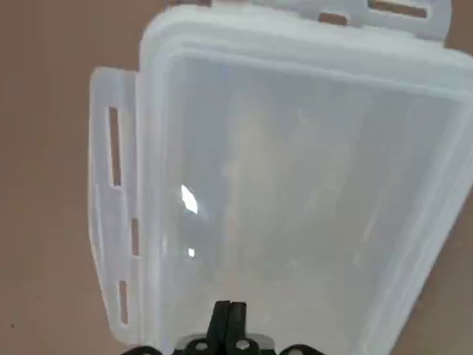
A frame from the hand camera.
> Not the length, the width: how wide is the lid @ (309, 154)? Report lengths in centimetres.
approx. 23.6 centimetres
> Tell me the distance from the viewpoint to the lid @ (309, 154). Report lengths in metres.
approx. 0.235 metres
